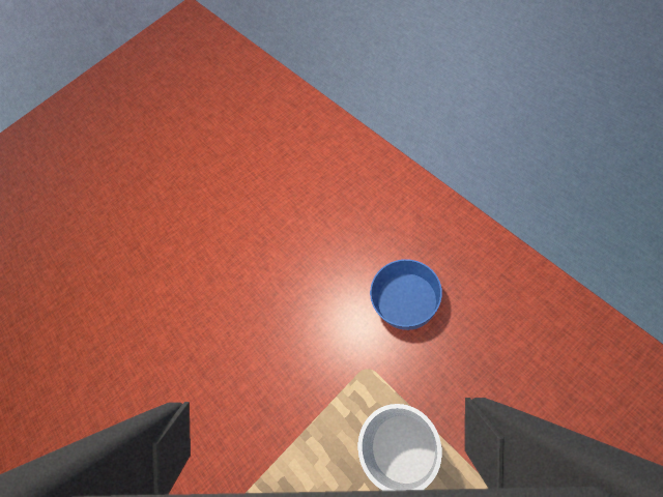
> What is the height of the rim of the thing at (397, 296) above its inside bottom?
About 29 mm
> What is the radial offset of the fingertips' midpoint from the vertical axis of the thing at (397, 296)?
About 148 mm
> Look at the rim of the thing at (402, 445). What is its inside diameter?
About 63 mm
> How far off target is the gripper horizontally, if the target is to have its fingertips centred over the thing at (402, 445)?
About 3 mm
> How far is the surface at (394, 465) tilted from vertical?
About 90°
